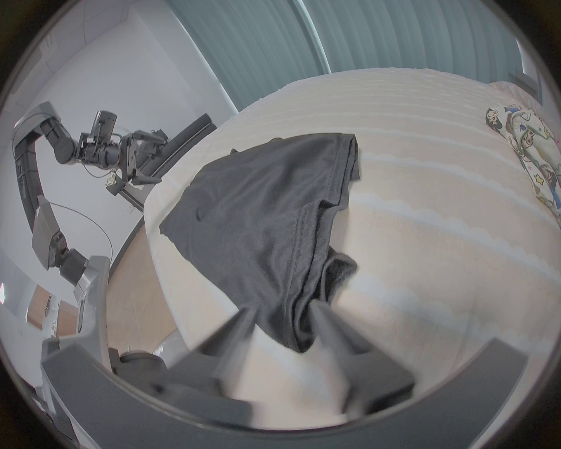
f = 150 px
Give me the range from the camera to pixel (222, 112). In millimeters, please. 1845 millimeters
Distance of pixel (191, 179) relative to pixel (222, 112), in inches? 86.5 inches
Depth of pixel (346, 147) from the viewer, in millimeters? 168 millimeters
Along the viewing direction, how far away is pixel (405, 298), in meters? 0.077 meters
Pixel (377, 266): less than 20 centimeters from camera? Yep
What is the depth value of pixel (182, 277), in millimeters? 169 millimeters
